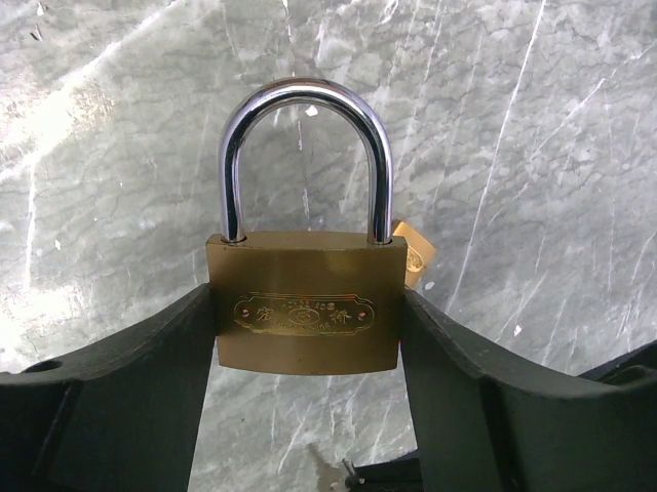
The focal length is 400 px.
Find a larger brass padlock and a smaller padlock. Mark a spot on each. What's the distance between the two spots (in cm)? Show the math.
Larger brass padlock: pixel (309, 301), depth ≈ 13.4 cm
Smaller padlock: pixel (421, 253), depth ≈ 25.8 cm
Offset in the image plane ≈ 6.8 cm
Depth offset = 25.8 - 13.4 = 12.4 cm
Total distance = √(offset in the image plane² + depth offset²) = √(6.8² + 12.4²) = 14.1 cm
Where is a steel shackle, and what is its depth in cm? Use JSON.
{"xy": [281, 92], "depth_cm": 11.9}
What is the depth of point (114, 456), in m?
0.074
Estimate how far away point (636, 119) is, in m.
0.335
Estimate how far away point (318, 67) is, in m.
0.217
